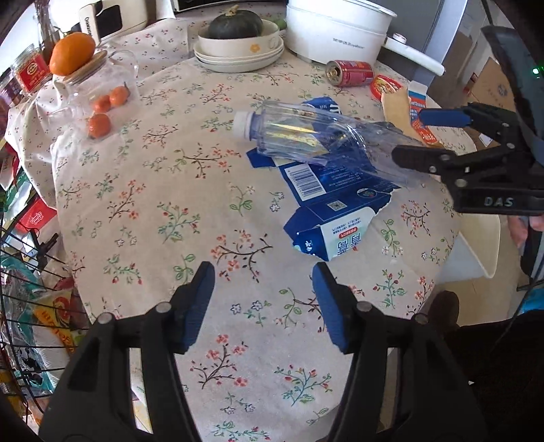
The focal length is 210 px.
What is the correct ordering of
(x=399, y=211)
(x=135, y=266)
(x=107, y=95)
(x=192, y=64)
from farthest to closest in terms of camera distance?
(x=192, y=64)
(x=107, y=95)
(x=399, y=211)
(x=135, y=266)

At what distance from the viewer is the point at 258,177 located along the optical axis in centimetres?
22.5

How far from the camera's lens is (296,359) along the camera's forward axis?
151 mm

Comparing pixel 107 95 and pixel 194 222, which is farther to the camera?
pixel 107 95

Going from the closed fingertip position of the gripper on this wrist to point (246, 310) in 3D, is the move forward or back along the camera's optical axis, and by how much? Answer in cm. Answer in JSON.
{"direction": "forward", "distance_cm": 3.8}

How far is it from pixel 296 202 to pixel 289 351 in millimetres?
145

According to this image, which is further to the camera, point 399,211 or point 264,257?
point 399,211

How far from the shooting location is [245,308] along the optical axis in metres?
0.17

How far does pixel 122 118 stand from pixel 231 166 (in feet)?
0.76

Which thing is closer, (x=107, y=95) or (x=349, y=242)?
(x=349, y=242)

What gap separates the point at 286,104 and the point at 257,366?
25.0 cm

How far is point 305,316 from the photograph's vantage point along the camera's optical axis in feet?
0.55

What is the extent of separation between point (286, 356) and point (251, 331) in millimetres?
39

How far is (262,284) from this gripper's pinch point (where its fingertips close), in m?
0.06

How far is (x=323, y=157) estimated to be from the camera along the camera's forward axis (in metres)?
0.21

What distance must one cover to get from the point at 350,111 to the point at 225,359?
0.36m

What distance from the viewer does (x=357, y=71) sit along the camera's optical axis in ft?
0.91

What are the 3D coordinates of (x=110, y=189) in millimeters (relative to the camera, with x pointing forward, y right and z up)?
(212, -193, 31)

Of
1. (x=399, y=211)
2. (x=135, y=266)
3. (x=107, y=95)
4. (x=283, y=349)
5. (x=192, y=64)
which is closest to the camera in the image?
(x=283, y=349)

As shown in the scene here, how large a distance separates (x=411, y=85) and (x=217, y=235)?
0.39 m

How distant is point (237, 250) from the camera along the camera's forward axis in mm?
191

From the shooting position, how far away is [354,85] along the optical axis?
1.008 feet

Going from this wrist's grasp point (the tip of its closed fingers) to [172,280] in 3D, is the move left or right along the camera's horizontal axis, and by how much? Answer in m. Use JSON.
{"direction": "left", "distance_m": 0.084}

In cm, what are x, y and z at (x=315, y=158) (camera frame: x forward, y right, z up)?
(21.4, 5.5, 6.0)

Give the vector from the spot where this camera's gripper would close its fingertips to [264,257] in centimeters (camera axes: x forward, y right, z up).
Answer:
(5.9, 0.1, -0.5)

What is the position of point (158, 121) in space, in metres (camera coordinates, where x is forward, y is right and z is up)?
(0.261, -0.155, 0.137)

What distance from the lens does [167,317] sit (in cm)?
6.5
